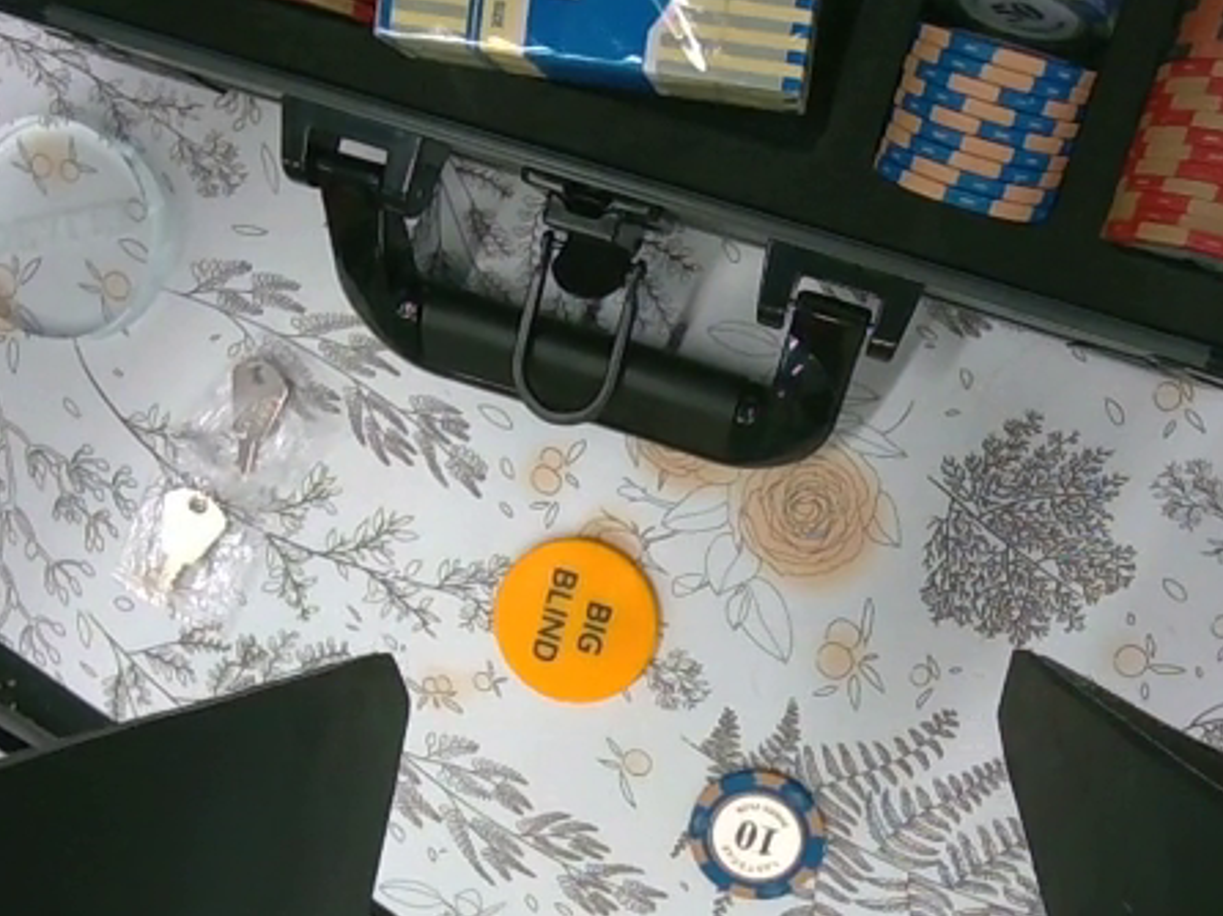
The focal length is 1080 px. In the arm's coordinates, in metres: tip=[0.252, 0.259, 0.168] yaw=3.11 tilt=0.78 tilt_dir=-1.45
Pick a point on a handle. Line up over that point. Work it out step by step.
Handle: pixel (494, 346)
Spot straight below the gripper: (778, 555)
Gap right in the image ≈ -0.073 m
Gap up in the image ≈ 0.057 m
Image right, in the arm's axes = (cos(yaw), sin(yaw)) = (cos(3.11), sin(3.11)) = (-1.000, 0.032)
Image up, in the arm's axes = (-sin(yaw), cos(yaw)) = (-0.032, -1.000)
Move = gap right × image right + gap up × image up = -0.073 × (-1.000, 0.032) + 0.057 × (-0.032, -1.000) = (0.071, -0.059) m
Target = tip + move = (0.252, 0.259) + (0.071, -0.059) = (0.323, 0.200) m
Distance to move = √(0.071² + (-0.059)²) = 0.092 m
Already lined up (within 0.02 m)? 0.092 ≥ 0.02, so no
